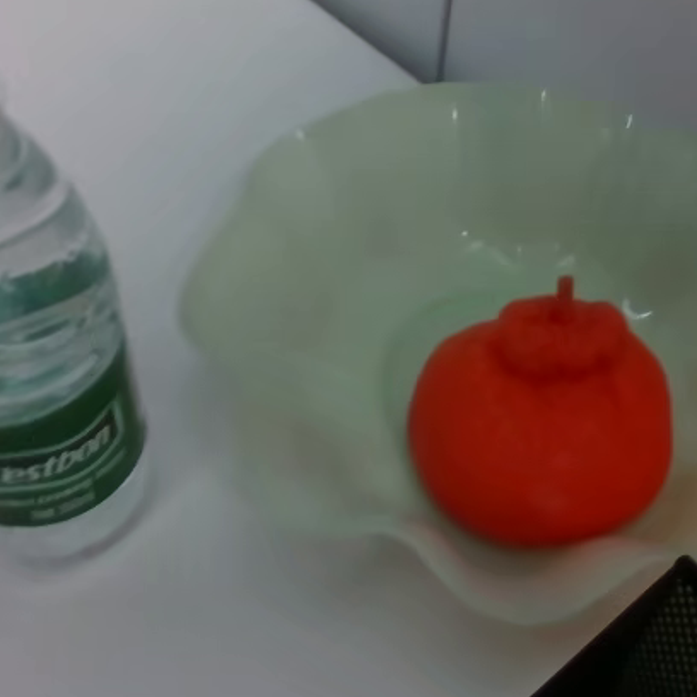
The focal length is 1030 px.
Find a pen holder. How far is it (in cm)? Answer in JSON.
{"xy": [694, 661], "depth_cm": 24.2}
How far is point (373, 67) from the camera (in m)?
0.491
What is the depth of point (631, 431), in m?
0.322
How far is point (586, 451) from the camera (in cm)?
31.3
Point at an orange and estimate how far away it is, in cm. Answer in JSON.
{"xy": [540, 424], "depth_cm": 31.1}
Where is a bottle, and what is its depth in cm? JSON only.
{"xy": [19, 354], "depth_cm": 24.2}
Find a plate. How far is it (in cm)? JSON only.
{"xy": [269, 287], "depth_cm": 34.9}
